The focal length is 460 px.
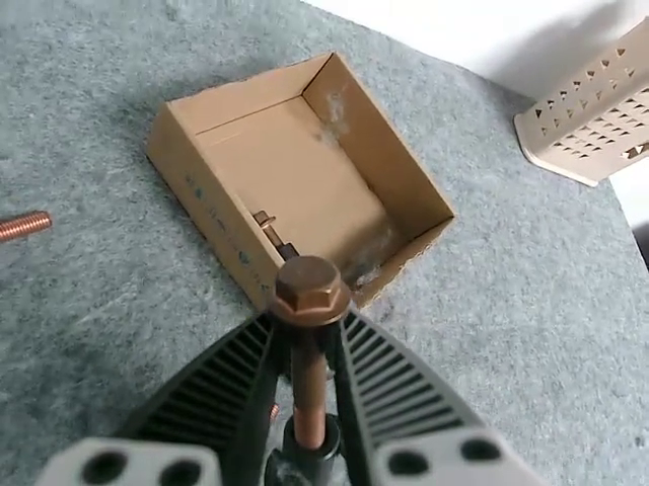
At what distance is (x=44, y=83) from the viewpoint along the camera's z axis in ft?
0.893

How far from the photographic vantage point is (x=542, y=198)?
51.7 cm

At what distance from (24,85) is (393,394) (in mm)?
284

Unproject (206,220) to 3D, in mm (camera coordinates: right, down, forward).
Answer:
(-71, -13, 273)

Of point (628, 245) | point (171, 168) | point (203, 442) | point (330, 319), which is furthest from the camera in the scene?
point (628, 245)

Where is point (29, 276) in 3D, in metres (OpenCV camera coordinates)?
(-0.146, 0.017, 0.227)

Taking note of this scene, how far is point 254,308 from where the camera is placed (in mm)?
283

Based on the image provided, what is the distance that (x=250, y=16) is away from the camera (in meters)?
0.390

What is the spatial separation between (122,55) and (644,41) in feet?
1.534

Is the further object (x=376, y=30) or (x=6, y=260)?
(x=376, y=30)

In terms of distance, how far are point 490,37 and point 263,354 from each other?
522mm

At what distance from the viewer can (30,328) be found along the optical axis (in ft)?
0.717

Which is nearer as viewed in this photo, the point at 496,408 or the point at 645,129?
the point at 496,408

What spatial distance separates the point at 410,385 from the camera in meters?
0.092

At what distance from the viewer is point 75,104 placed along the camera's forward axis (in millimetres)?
277

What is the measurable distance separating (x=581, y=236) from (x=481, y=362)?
0.256m

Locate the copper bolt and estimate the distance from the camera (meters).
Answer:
[306, 291], 0.110 meters

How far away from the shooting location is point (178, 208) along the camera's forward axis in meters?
0.285
